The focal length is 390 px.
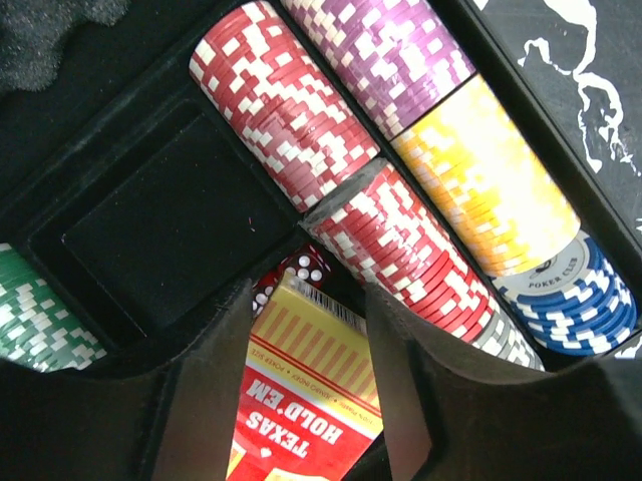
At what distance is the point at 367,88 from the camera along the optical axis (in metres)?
0.14

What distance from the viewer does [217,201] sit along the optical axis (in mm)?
179

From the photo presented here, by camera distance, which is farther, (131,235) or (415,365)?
(131,235)

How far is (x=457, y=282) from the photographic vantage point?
14.3cm

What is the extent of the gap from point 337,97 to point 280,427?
125mm

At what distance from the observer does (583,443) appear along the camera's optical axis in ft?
0.12

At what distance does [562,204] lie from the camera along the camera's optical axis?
5.46 inches

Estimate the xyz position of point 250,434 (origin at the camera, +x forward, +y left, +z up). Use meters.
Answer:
(0.151, 0.024, -0.074)

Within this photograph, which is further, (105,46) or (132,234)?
(132,234)

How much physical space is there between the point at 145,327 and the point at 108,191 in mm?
66

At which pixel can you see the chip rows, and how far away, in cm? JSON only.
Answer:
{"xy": [403, 221], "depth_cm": 14.0}

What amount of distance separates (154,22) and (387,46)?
3.18 inches

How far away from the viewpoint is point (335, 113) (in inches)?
5.38

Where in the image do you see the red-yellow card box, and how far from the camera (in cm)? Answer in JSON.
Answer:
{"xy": [301, 390], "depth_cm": 14.6}

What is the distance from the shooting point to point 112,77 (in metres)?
0.14

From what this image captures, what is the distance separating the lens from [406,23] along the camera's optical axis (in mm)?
128

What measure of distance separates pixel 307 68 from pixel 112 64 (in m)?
0.07

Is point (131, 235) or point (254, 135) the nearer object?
point (254, 135)

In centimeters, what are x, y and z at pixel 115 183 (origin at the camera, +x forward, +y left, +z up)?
(17.5, 8.8, 2.7)
